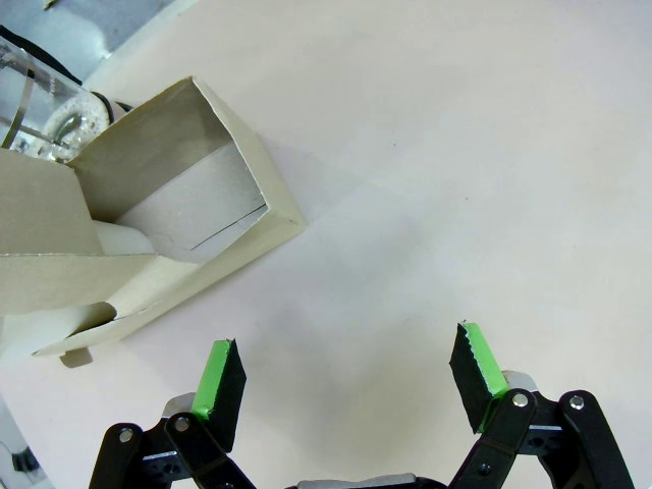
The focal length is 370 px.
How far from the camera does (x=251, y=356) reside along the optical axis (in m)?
0.245

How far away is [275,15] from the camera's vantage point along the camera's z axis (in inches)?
10.29

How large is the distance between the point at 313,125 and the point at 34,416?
1.317 ft

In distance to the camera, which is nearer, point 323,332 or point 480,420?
point 480,420

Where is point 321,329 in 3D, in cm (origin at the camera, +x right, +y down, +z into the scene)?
(-0.3, 5.3, 24.0)

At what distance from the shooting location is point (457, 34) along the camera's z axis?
0.240m

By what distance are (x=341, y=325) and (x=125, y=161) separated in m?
0.176

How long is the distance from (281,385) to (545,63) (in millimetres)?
315

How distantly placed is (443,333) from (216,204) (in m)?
0.180

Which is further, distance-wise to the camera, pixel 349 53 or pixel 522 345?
pixel 349 53

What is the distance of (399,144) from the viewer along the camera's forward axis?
0.790 feet

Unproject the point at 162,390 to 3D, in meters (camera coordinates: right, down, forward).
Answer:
(-0.127, 0.109, 0.253)

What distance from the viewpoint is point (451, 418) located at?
22.3cm

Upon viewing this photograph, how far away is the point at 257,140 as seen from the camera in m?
0.236

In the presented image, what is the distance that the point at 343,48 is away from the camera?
251mm

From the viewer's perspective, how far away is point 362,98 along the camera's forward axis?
0.247 m
